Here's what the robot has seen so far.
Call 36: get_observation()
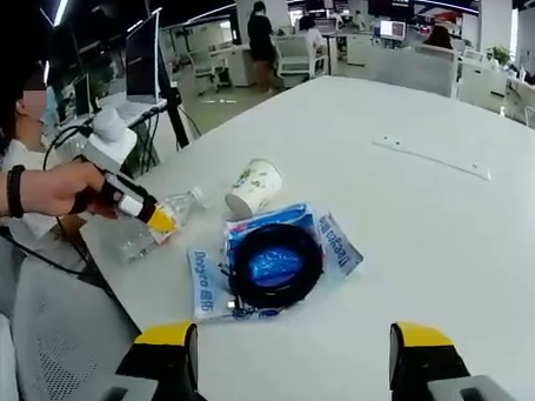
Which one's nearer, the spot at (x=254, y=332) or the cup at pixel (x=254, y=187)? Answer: The spot at (x=254, y=332).
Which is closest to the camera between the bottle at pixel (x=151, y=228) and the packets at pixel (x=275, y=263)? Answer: The packets.
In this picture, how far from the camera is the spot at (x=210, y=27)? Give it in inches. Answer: About 179.8 inches.
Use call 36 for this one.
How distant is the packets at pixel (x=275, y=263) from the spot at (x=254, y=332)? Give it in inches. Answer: About 3.5 inches.
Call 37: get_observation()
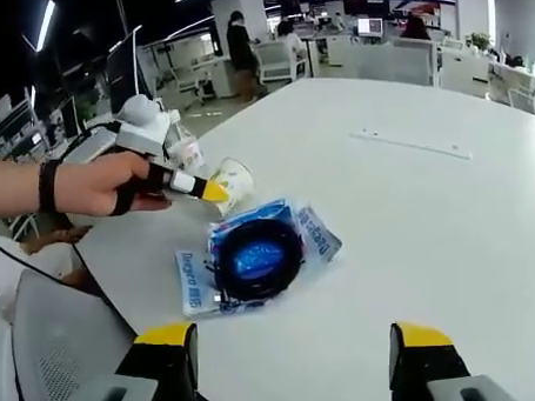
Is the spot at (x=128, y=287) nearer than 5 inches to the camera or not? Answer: No.
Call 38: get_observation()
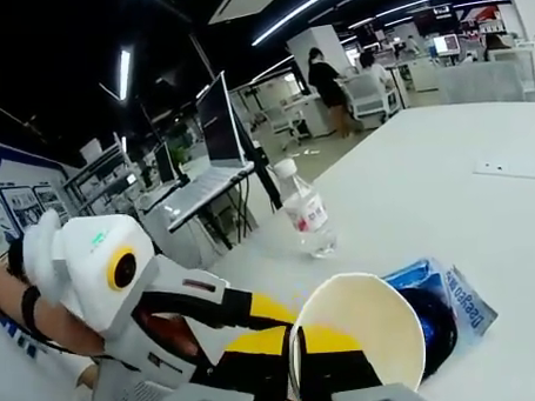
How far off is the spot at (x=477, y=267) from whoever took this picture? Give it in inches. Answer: About 8.8 inches.
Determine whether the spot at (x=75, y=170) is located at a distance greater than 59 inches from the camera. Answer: Yes.
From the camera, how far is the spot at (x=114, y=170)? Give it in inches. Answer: About 165.2 inches.
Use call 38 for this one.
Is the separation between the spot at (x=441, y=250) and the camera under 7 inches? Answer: No.
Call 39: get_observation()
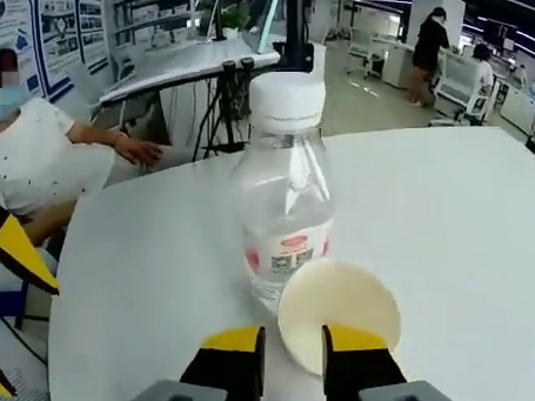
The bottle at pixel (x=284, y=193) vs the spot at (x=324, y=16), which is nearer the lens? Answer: The bottle at pixel (x=284, y=193).
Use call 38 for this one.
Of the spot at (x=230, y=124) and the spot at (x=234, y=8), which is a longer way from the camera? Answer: The spot at (x=234, y=8).
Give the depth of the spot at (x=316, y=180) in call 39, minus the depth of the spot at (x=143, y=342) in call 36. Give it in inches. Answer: 1.3 inches.
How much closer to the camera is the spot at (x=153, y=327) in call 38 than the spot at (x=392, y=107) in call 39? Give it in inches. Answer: 95.8 inches.
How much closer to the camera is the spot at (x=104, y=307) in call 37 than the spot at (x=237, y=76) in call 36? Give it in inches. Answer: 144.1 inches.
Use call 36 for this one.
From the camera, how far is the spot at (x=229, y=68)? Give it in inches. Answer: About 154.6 inches.
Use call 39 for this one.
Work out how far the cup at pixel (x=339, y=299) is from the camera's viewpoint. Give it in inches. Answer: About 5.1 inches.
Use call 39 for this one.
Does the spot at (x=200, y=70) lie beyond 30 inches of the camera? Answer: No.
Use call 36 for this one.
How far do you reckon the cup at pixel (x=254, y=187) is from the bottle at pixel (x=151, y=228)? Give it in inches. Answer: About 6.6 inches.
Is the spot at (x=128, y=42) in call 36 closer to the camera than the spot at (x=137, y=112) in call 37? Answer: No.
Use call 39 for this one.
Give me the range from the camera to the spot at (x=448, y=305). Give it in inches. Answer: About 7.0 inches.
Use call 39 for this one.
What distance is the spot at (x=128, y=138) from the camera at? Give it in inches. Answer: About 29.2 inches.
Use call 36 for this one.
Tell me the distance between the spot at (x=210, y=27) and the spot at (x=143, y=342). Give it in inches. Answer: About 242.6 inches.
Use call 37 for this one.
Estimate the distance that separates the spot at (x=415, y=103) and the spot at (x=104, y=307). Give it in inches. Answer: About 37.8 inches.
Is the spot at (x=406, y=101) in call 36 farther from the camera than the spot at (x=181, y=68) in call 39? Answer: Yes.
